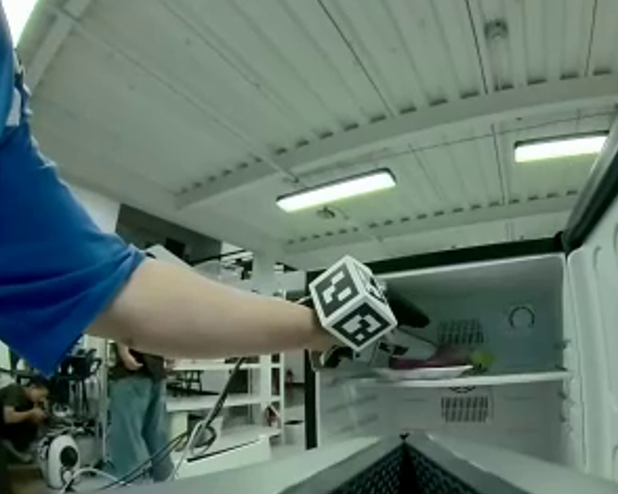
How far is the point at column 465, row 143 from where the picture was taken?
8.3 ft.
How far is the point at column 307, row 190 from where the picture was taken?
9.6 ft.
How far is the point at column 436, row 318 from where the picture was taken?
1.9 ft.
How far is the point at column 289, row 152 from where the picture was taken?
9.6 ft.
How far is the point at column 200, row 186 from where the picture was taken?
11.9 ft.
